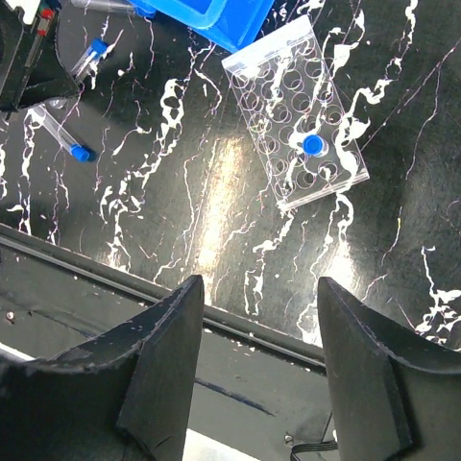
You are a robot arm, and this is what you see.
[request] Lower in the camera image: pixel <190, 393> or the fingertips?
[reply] pixel <190, 393>
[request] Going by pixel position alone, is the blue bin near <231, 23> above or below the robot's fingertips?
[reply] above
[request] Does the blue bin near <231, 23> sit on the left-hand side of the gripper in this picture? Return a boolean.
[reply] true
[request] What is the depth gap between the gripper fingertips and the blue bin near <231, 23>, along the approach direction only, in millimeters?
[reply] 220
